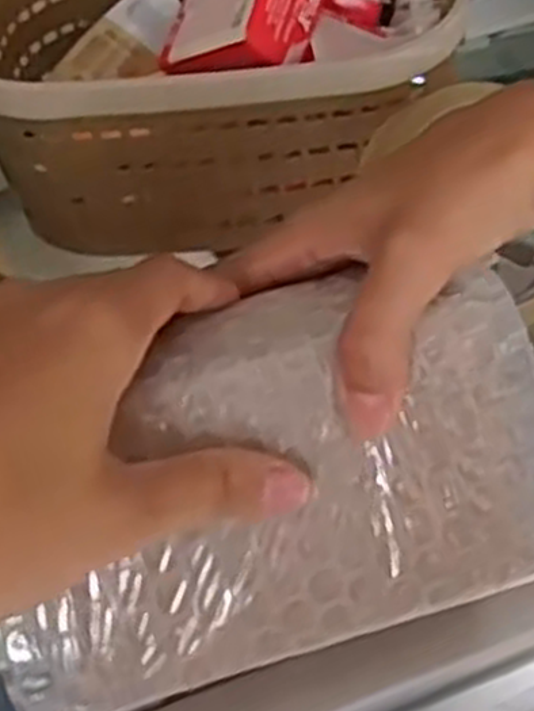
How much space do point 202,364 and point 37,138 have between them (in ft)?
0.596

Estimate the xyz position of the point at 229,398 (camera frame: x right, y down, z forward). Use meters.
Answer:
(-0.009, 0.011, 0.281)

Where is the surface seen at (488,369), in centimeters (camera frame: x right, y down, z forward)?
(6.2, 0.4, 28.6)

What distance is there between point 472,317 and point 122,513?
10.8 centimetres

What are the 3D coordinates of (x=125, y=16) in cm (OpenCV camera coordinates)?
(-6.8, -16.5, 50.6)

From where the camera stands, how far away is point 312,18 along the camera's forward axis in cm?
42.1

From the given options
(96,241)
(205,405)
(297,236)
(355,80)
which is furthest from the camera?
(96,241)

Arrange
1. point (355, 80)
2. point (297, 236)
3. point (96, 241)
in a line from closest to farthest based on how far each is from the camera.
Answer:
point (297, 236) → point (355, 80) → point (96, 241)

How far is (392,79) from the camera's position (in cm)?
40.4

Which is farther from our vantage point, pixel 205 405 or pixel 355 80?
pixel 355 80

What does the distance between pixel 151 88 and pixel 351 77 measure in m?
0.078

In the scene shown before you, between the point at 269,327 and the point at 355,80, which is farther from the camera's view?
the point at 355,80

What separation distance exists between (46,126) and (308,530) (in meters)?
0.213

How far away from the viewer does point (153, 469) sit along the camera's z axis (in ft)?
0.846

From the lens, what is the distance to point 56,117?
0.407 m

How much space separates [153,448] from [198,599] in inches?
1.70

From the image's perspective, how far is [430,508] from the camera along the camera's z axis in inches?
11.48

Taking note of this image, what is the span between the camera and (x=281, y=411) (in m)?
0.284

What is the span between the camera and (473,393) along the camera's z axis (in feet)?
0.944

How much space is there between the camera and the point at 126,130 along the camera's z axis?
16.28 inches

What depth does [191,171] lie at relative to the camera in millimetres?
430

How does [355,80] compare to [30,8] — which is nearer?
[355,80]

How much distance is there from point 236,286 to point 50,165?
0.140 meters
